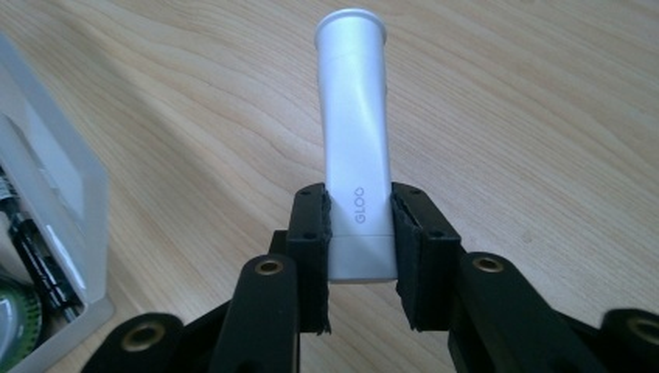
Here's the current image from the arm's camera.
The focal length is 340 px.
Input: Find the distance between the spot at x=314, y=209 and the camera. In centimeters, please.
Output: 8.7 cm
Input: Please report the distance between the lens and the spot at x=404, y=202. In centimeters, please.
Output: 8.9 cm
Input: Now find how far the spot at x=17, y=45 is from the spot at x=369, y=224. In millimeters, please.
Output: 272 mm
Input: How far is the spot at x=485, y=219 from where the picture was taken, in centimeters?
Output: 16.2 cm
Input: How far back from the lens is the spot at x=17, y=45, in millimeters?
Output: 220 mm
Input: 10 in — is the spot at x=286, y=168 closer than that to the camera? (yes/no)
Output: Yes
